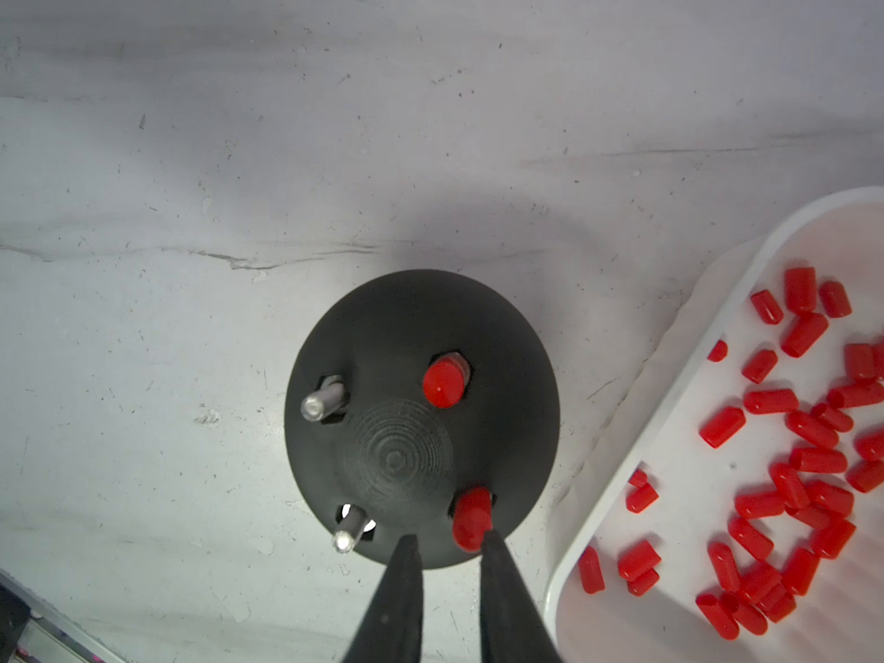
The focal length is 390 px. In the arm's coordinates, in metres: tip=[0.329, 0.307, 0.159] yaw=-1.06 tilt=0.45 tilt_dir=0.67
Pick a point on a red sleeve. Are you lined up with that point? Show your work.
Red sleeve: pixel (472, 517)
Spot straight below the gripper: (452, 524)
Offset right in the picture ≈ 0.005 m
Offset up in the picture ≈ 0.002 m
Picture right, in the arm's axes = (cos(yaw), sin(yaw)) = (cos(-1.06), sin(-1.06)) = (0.489, -0.872)
Picture up, in the arm's axes = (-sin(yaw), cos(yaw)) = (0.872, 0.489)
Move = offset right * picture right + offset up * picture up = 0.005 * (0.489, -0.872) + 0.002 * (0.872, 0.489) = (0.004, -0.003) m
Target = tip + move = (0.329, 0.307) + (0.004, -0.003) = (0.333, 0.304) m
Distance to move = sqrt(0.004^2 + (-0.003)^2) = 0.005 m
Lined up (within 0.02 m)? 0.005 < 0.02, so yes
